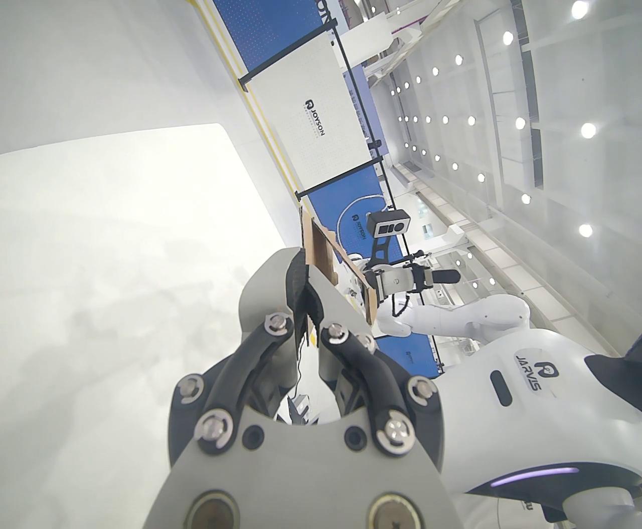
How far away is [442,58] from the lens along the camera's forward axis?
4.921 meters

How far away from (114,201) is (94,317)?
0.534 ft

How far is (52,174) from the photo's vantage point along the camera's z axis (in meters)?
0.253

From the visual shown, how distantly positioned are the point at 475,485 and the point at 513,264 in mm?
6276

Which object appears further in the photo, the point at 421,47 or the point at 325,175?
the point at 421,47

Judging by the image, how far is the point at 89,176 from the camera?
0.294 m

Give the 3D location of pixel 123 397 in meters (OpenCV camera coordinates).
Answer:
(-0.209, 0.146, 0.260)

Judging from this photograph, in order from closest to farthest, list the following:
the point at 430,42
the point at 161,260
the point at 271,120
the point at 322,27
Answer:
the point at 161,260, the point at 322,27, the point at 271,120, the point at 430,42

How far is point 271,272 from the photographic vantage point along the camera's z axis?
0.358ft

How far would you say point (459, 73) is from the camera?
472.4 cm

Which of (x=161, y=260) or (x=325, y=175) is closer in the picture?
(x=161, y=260)

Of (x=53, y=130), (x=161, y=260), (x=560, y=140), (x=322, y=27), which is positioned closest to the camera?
(x=161, y=260)

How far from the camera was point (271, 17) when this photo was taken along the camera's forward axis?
7.580ft

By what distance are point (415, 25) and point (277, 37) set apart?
3.848m

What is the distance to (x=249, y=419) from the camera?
0.204ft

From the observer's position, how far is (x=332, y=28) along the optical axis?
7.394 feet

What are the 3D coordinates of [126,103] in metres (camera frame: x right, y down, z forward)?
(-0.903, -0.830, 1.128)

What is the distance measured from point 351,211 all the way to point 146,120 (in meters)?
2.519

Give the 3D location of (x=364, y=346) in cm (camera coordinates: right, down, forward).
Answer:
(2.1, 2.8, 8.6)

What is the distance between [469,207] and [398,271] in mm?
7186

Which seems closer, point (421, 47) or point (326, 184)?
point (326, 184)

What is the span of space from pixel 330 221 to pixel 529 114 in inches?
161.19

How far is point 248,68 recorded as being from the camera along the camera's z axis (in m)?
2.608
